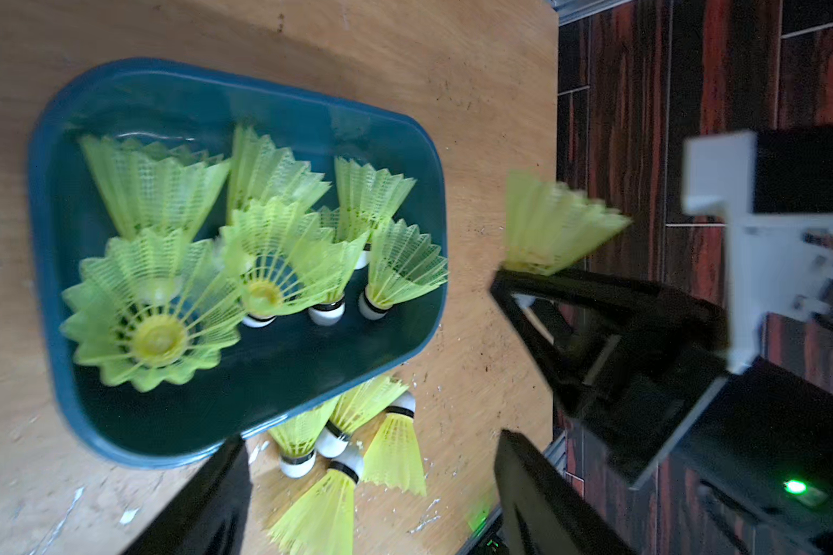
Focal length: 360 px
The arm brings its fingertips to the loose shuttlecocks at (331, 501) by translating the gripper 1.0 inches left, 7.8 inches down and 3.9 inches forward.
